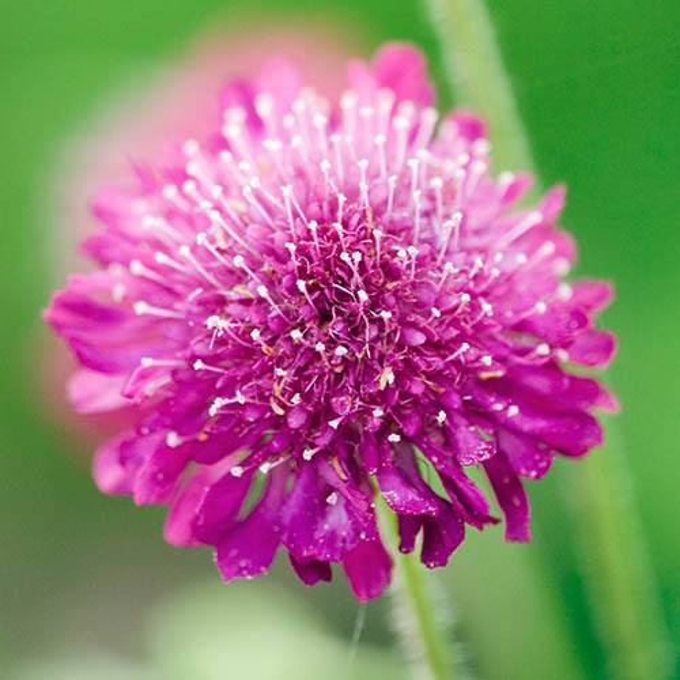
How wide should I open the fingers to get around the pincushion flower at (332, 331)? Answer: 4 cm
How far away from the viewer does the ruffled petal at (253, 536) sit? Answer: 13 cm
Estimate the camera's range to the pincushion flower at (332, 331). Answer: 13 cm
